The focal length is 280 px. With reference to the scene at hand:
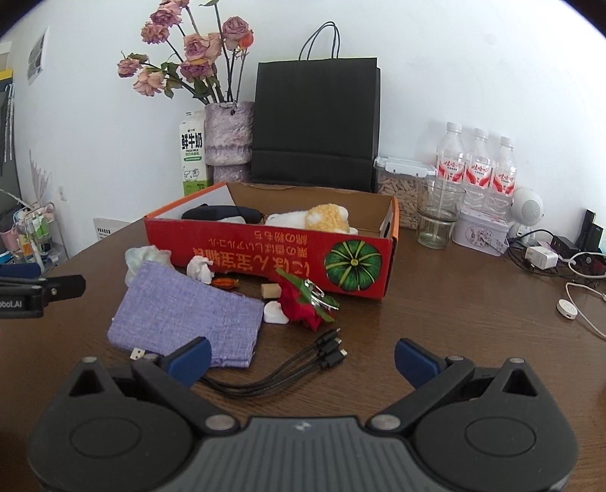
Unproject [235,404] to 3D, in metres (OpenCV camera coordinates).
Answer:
(-0.053, 0.100, 0.195)

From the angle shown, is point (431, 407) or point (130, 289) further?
point (130, 289)

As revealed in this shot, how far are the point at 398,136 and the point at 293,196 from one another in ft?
0.91

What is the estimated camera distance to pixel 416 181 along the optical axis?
0.47 meters

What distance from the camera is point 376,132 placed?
496 mm

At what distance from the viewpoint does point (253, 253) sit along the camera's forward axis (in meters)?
0.31

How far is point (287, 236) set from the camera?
0.951 ft

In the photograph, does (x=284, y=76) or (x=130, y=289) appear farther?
(x=284, y=76)

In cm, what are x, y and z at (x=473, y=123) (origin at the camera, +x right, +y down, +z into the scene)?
(35.9, -32.0, 45.8)

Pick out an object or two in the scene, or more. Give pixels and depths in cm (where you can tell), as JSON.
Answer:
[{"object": "crumpled tissue", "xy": [199, 267], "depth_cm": 32.3}, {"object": "glass", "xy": [439, 215]}, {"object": "tan block", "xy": [270, 290], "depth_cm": 30.4}, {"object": "red flower", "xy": [303, 302], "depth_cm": 25.5}, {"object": "red cardboard box", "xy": [264, 246], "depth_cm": 30.3}, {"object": "tin", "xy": [481, 231], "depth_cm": 43.9}]

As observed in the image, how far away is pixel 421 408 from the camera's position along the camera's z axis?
0.197ft

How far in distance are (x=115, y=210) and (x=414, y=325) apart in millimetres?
1193

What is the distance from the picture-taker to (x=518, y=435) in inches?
1.60

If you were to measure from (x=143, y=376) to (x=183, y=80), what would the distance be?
29.57 inches

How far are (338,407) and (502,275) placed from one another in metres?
0.36

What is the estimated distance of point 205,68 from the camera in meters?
0.42

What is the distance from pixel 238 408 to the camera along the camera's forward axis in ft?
0.63

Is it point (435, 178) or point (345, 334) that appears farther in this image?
point (435, 178)
